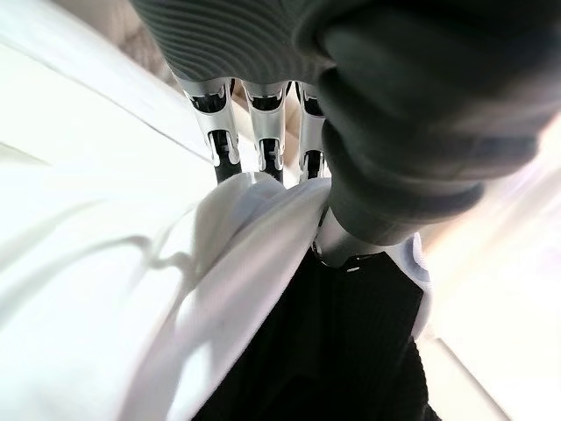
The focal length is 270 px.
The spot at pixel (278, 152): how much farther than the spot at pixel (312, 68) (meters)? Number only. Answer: 0.069
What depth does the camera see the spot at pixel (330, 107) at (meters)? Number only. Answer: 0.068
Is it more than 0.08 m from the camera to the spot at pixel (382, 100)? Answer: No
